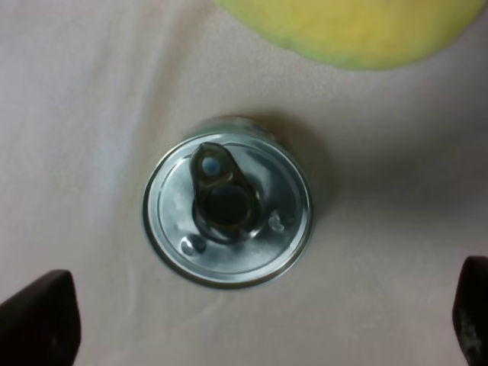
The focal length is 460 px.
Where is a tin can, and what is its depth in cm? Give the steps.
Pixel: (227, 207)
Opposite edges: (177, 144), (279, 275)
Size in the image = √((279 − 177)² + (275 − 144)²) = 166 px
Real size ≈ 6.3 cm
Distance from the camera = focal length × real size ÷ size in the image = 460 × 6.3 ÷ 166 = 17.5 cm
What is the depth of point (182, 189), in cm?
17.0
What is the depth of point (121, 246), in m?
0.195
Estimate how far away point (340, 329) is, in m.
0.194
